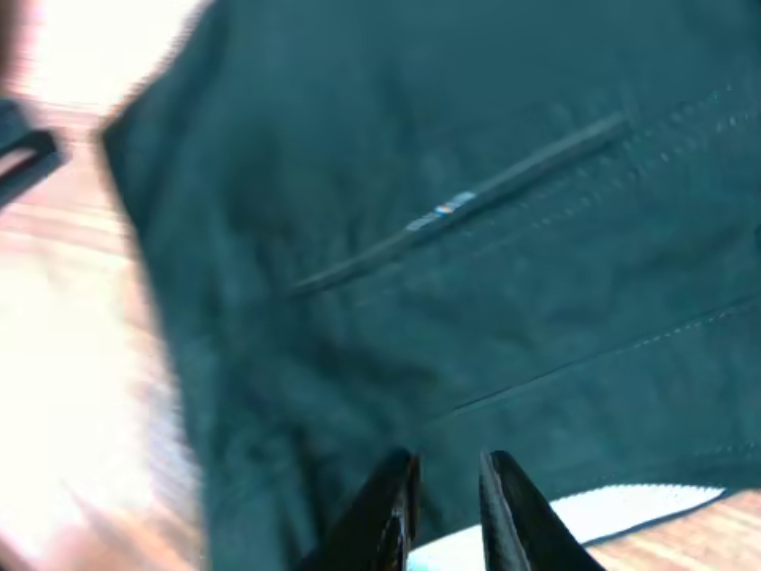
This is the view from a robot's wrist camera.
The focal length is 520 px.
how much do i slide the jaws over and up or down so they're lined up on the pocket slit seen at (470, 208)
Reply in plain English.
Go 0.7 cm right and 1.9 cm up.
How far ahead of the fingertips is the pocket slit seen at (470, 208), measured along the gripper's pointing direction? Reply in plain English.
Around 10.8 cm forward.
